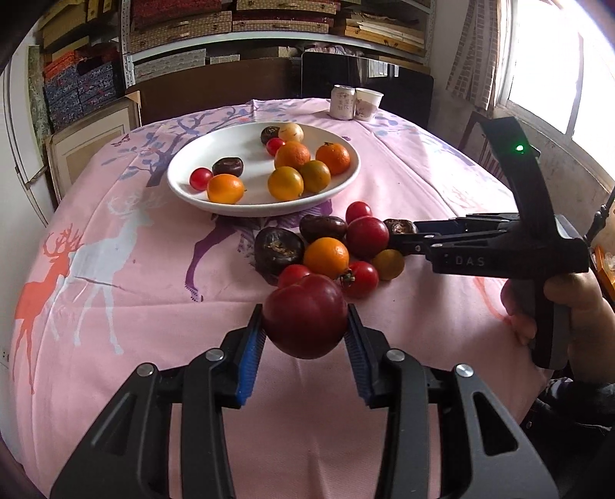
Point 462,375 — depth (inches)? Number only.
2.3
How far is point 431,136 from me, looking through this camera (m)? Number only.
0.489
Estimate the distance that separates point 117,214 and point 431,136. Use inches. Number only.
26.5
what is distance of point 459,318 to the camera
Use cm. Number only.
17.0
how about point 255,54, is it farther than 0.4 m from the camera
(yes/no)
Yes.
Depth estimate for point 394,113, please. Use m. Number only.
1.252
